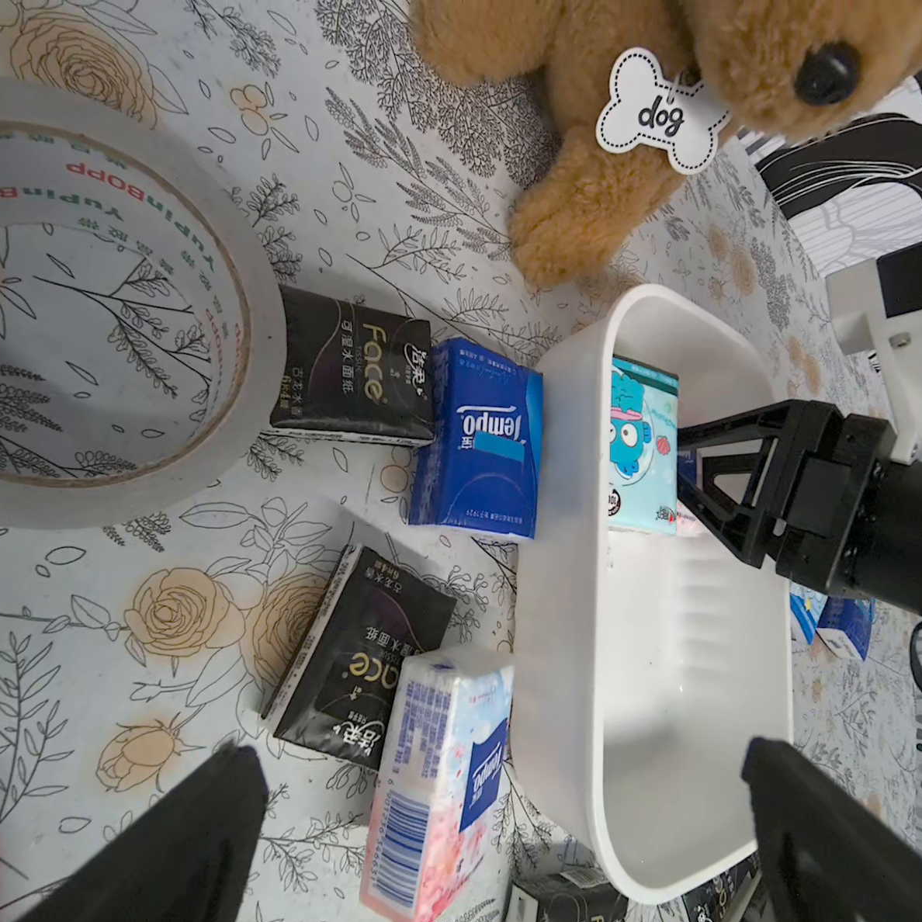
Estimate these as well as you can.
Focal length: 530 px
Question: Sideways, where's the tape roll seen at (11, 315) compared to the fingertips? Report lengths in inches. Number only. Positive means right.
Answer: -5.5

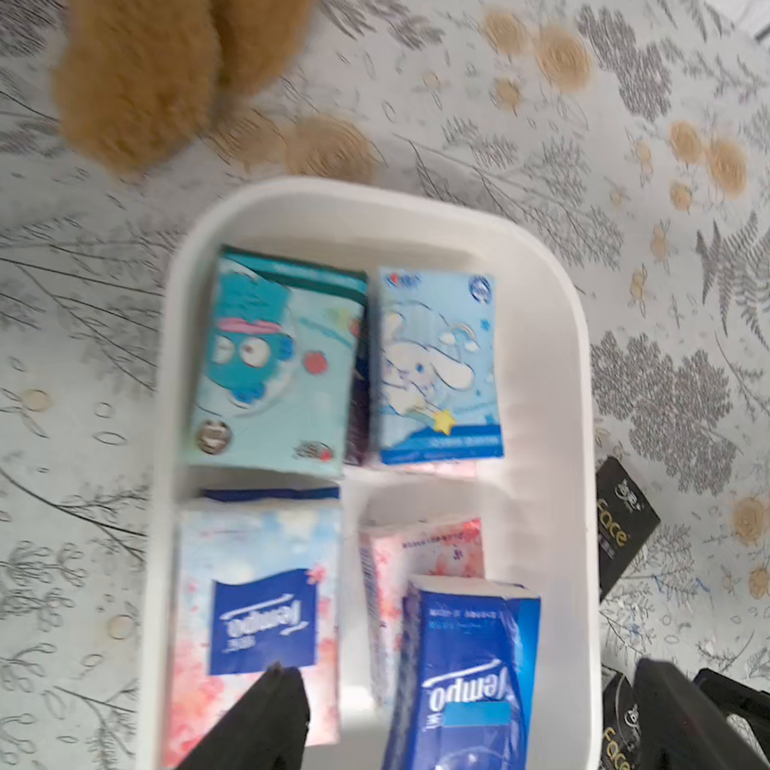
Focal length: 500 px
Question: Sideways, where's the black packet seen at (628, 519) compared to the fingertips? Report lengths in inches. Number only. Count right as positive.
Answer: 3.6

